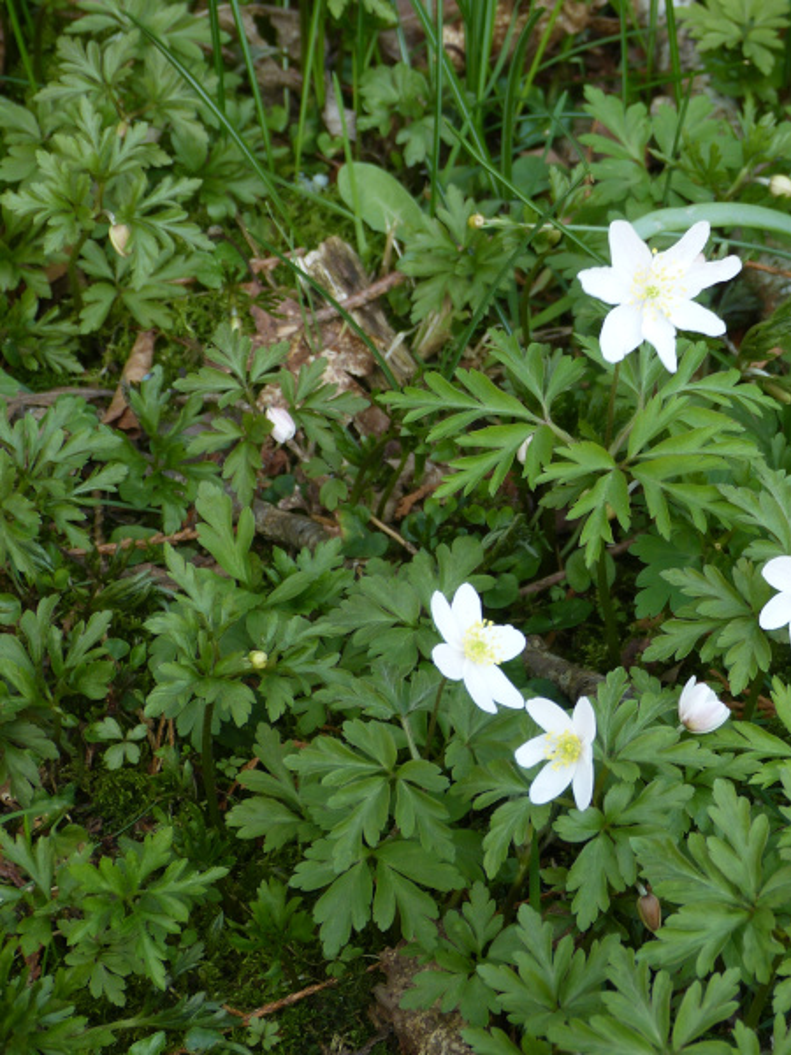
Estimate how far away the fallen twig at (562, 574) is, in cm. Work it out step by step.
Edge pixels: (519, 594), (635, 540)
True size ≈ 3.7 cm
Apparent size = sqrt((635 - 519)^2 + (594 - 540)^2) = 128 px
Focal length ≈ 4440 px
Depth = focal length * true size / apparent size = 4440 * 3.7 / 128 = 128.3 cm
